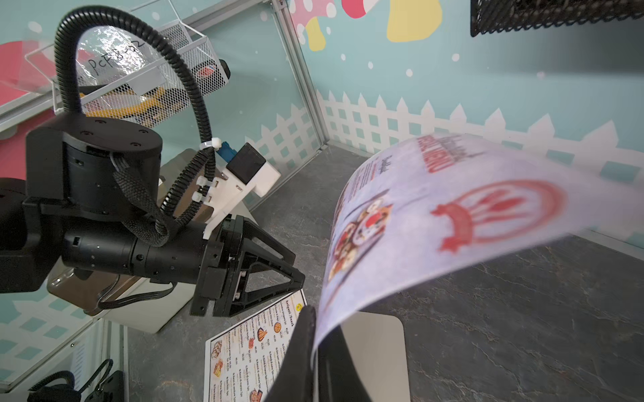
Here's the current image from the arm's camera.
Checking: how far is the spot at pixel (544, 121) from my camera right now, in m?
In this image, the depth of the spot at pixel (544, 121) is roughly 0.335 m.
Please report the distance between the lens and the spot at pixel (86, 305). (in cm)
In this image, the depth of the spot at pixel (86, 305) is roughly 38.2 cm.
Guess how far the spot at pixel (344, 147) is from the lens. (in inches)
Along the camera's viewing axis, the spot at pixel (344, 147) is 29.3 in out.
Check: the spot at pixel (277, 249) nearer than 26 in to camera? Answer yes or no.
yes
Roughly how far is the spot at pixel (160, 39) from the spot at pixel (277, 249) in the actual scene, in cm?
Straight-line distance, the spot at pixel (160, 39) to the spot at pixel (277, 249): 21.4 cm.
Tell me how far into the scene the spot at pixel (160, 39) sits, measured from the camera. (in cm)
Seen from the camera, the spot at pixel (160, 39) lies at a depth of 15.2 cm.
